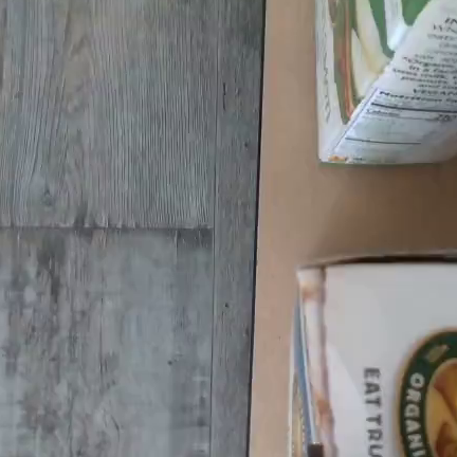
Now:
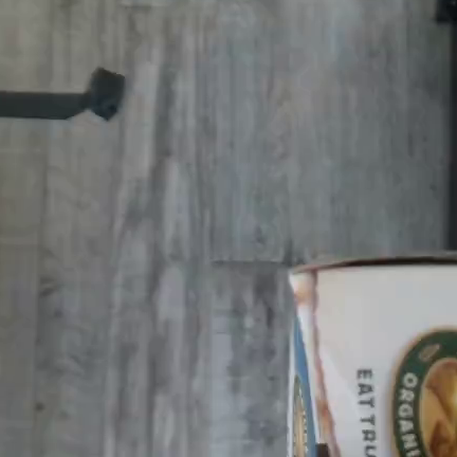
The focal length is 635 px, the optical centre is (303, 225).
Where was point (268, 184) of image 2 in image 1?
[60, 139]
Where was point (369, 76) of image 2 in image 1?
[180, 23]
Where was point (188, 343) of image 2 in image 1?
out of view
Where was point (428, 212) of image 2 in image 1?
[243, 172]
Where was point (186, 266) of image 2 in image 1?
out of view
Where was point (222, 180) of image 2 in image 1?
[7, 134]
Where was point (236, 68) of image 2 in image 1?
[29, 10]
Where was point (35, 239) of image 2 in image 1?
out of view
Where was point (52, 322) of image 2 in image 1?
out of view
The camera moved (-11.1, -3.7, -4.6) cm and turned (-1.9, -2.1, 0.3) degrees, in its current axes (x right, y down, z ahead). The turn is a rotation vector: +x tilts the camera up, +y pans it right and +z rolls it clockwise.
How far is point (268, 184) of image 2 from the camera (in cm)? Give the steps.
Match in image 1: (60, 139)
Lens distortion: small
With the camera's turn undone = (60, 139) rotated by (1.9, 2.1, -0.3) degrees = (85, 120)
Disparity in x = 85 - 268 = -183 px
Pixels from centre = 85 - 303 = -218 px
Depth = (focal length × move right - pixels from centre × move ahead) / disparity = (635 × (-11.1) - (-218) × (-4.6)) / (-183) = (-7048.5 - 1002.8) / (-183) = -8051.3 / (-183) = 44.0 cm
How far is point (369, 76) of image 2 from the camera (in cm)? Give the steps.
Match in image 1: (180, 23)
Lens distortion: small
With the camera's turn undone = (180, 23) rotated by (1.9, 2.1, -0.3) degrees = (202, 2)
Disparity in x = 202 - 369 = -167 px
Pixels from centre = 202 - 303 = -101 px
Depth = (focal length × move right - pixels from centre × move ahead) / disparity = (635 × (-11.1) - (-101) × (-4.6)) / (-167) = (-7048.5 - 464.6) / (-167) = -7513.1 / (-167) = 45.0 cm
